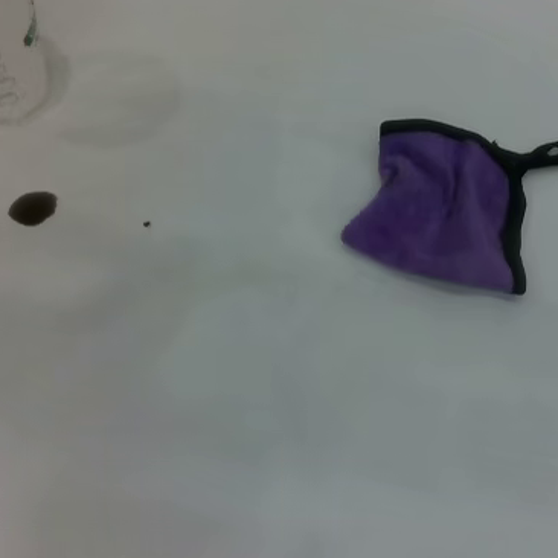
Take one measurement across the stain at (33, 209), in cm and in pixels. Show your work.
Physical size ≈ 2.8 cm
Endpoints: (9, 209), (55, 209)
Size in the image = 55 − 9 = 46 px
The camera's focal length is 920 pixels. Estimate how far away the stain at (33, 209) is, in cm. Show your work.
Distance from the camera = focal length × physical size / size in the image = 920 × 2.8 / 46 = 56.0 cm
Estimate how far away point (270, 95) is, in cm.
62.9
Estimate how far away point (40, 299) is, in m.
0.544
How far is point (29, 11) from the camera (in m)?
0.563
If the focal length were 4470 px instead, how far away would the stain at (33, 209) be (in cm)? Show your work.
Distance from the camera = focal length × physical size / size in the image = 4470 × 2.8 / 46 = 272.1 cm
